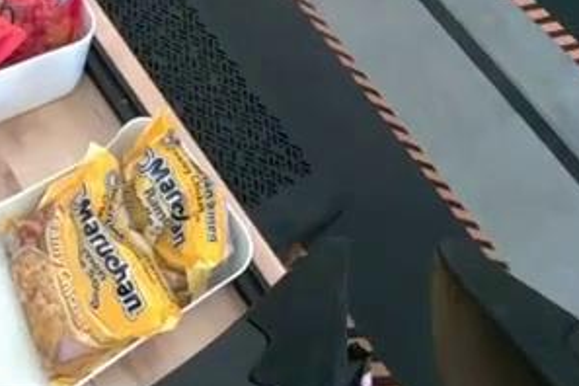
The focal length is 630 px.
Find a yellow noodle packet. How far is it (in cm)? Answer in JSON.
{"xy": [178, 213], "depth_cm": 43.7}
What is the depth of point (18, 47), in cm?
47.6
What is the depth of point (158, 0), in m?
0.948
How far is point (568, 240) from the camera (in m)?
1.763
